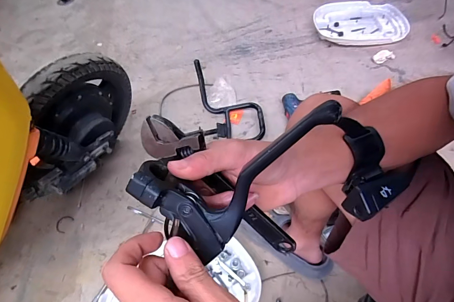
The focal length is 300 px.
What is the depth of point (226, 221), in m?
0.196
